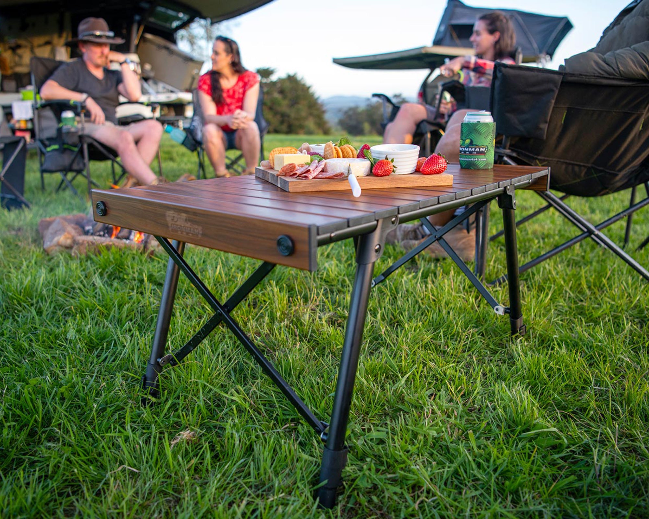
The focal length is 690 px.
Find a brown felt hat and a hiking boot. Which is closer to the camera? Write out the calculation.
Brown felt hat: at (94, 32), depth ~ 419.3 cm
Hiking boot: at (452, 240), depth ~ 295.0 cm
Depths: 295.0 < 419.3
Closer to the camera: hiking boot
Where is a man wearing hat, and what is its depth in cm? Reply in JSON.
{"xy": [105, 97], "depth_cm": 432.3}
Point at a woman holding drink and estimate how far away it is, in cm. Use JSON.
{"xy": [412, 114], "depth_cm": 355.9}
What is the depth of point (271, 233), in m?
1.73
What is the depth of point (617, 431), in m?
2.02
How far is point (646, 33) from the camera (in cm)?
270.8
